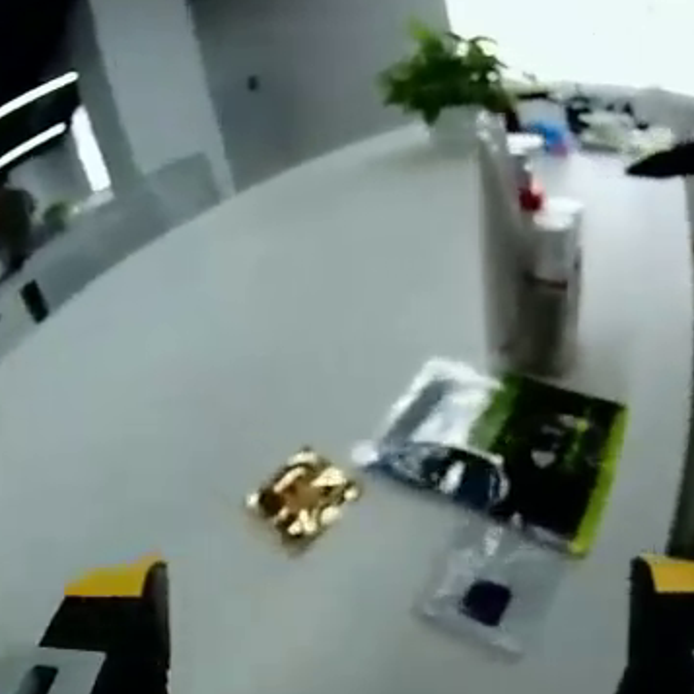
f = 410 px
> If the blue-and-silver packet @ 438,440 were stacked directly on top of the crumpled gold foil sachet @ 304,496, which way would the blue-and-silver packet @ 438,440 have to shift sideways in the image: right or left?
Left
> Is it true or false that the blue-and-silver packet @ 438,440 lies on the side of the green-and-black sheet-mask packet @ 558,461 opposite the right?
True
> If a robot mixed up left and right and fetched what it thought was the left one of the crumpled gold foil sachet @ 304,496 and the green-and-black sheet-mask packet @ 558,461 in this image, which would it bring, the crumpled gold foil sachet @ 304,496 or the green-and-black sheet-mask packet @ 558,461?
The green-and-black sheet-mask packet
